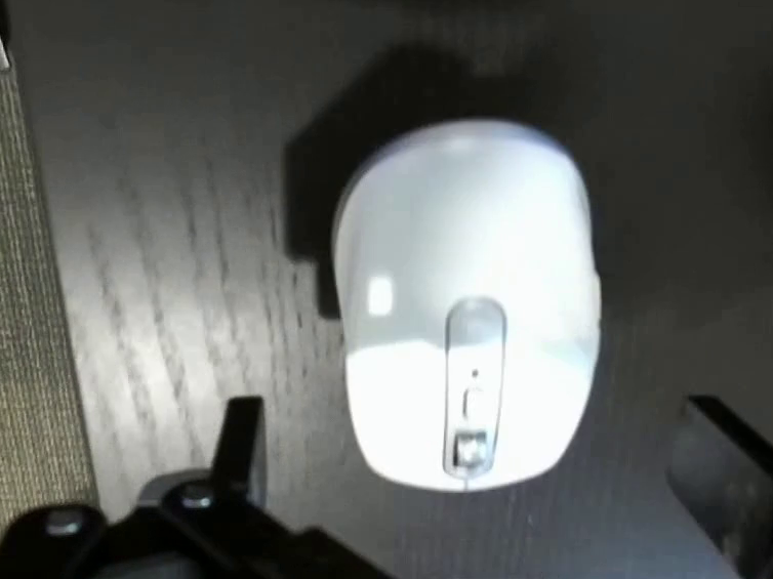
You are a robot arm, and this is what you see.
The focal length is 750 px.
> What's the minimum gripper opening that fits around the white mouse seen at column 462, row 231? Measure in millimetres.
59
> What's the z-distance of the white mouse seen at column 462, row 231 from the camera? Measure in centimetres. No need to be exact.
16
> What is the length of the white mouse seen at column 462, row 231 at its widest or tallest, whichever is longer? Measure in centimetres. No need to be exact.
9
